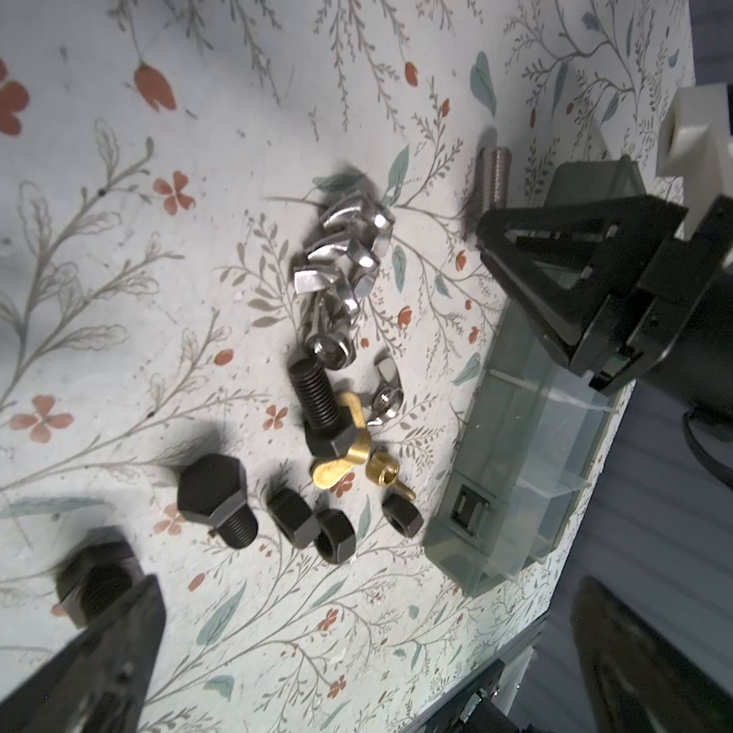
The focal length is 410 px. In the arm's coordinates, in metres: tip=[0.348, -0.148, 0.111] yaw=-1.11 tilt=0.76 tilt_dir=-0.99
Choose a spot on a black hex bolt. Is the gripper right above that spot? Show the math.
Black hex bolt: pixel (214, 484)
Spot straight below the gripper: (189, 436)
Gap right in the image ≈ 0.000 m
Gap up in the image ≈ -0.013 m
Image right, in the arm's axes = (cos(yaw), sin(yaw)) = (cos(-1.11), sin(-1.11)) = (0.445, -0.896)
Image up, in the arm's axes = (-sin(yaw), cos(yaw)) = (0.896, 0.445)
Move = gap right · image right + gap up · image up = 0.000 · (0.445, -0.896) + (-0.013) · (0.896, 0.445) = (-0.012, -0.006) m
New position = tip + move = (0.348, -0.148) + (-0.012, -0.006) = (0.336, -0.154) m
Length of the move = √((-0.012)² + (-0.006)²) = 0.013 m
Lined up (within 0.02 m)? 0.013 < 0.02, so yes
